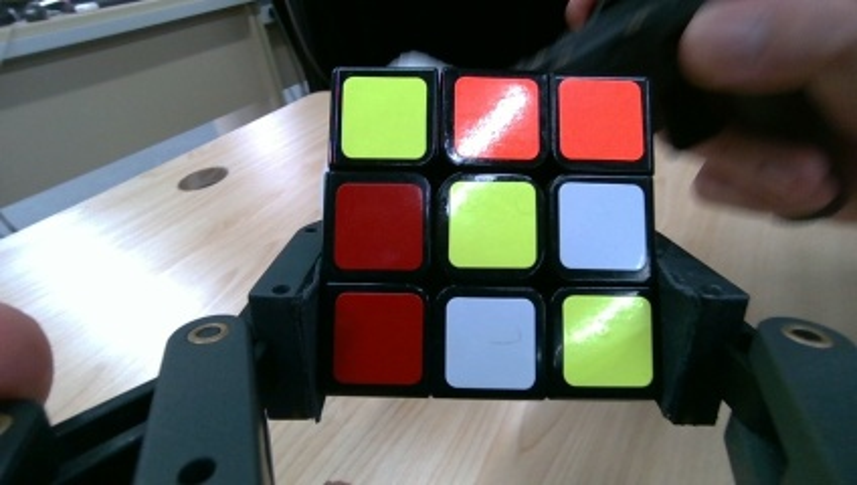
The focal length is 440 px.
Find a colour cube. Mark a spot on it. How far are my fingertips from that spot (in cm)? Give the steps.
Where the fingertips would meet: at (467, 250), depth: about 11.2 cm
Colour cube: at (490, 292), depth: about 7.9 cm
Ahead = object depth - fingertip depth = 7.9 - 11.2 = -3.3 cm
Right of the fingertips: about 0.1 cm
Down from the fingertips: about 0.7 cm
Total distance = sqrt(ahead^2 + right^2 + down^2) = sqrt((-3.3)^2 + 0.1^2 + 0.7^2) = 3.4 cm
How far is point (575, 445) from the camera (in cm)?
18.0
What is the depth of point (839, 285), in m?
0.232
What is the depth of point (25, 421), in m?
0.056
